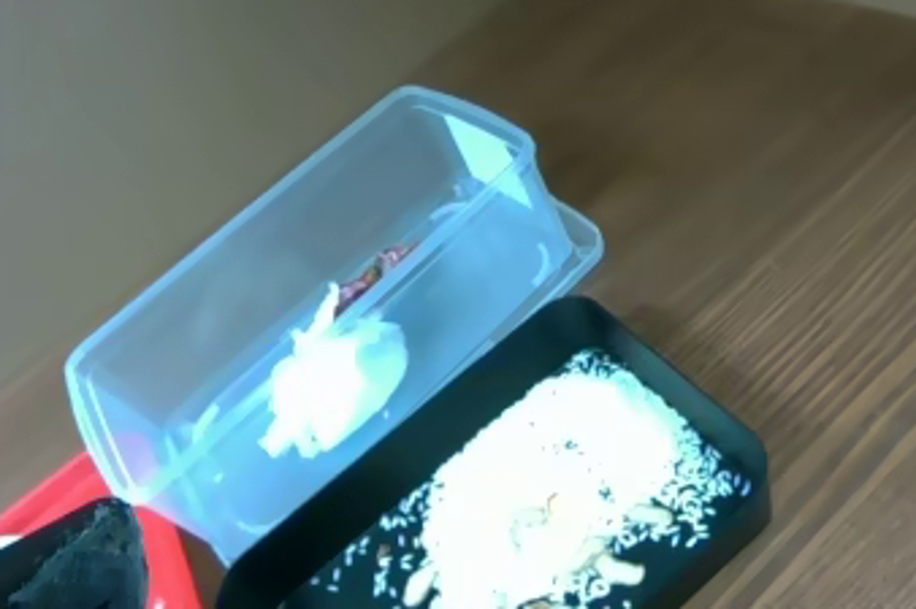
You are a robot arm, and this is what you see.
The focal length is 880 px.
1. Which way is the black tray at x=521, y=510, left or right of the gripper jaws?
Left, I think.
2. How far must the jaws travel forward to reach the level of the black tray at x=521, y=510?
Roughly 29.5 cm ahead of the tips.
